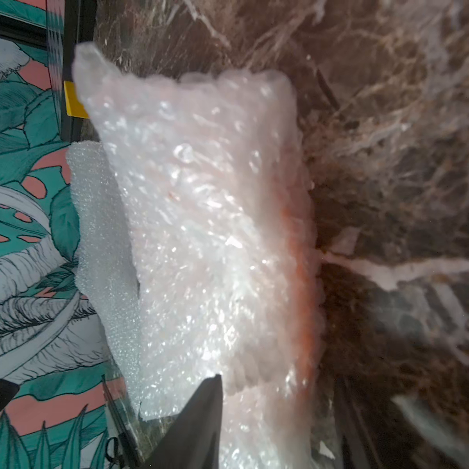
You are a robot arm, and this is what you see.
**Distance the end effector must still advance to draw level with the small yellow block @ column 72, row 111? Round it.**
Approx. 32 cm.

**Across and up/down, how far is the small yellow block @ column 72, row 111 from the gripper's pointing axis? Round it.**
27 cm left; 8 cm up.

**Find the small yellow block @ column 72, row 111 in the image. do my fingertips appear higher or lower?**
Lower.

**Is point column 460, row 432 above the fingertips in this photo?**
No.

